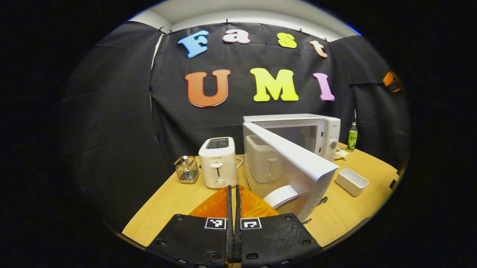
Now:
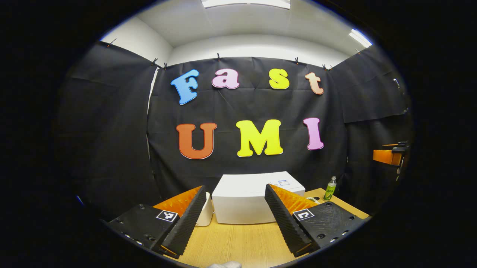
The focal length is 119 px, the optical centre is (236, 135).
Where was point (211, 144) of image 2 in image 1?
[225, 89]
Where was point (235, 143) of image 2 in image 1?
[250, 88]
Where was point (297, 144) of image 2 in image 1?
[310, 93]
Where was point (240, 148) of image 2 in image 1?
[257, 92]
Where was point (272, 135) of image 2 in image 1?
[287, 83]
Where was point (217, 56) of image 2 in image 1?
[226, 20]
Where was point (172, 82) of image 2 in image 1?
[179, 41]
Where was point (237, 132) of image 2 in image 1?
[252, 78]
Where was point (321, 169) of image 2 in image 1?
hidden
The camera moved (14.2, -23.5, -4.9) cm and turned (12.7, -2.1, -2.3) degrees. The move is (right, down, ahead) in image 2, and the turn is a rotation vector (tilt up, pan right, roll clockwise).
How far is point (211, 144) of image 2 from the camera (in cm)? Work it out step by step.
In image 1: (225, 89)
Lens distortion: too large to triangulate
Depth: about 81.9 cm
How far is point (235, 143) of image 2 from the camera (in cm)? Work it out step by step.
In image 1: (250, 88)
Lens distortion: too large to triangulate
Depth: about 83.3 cm
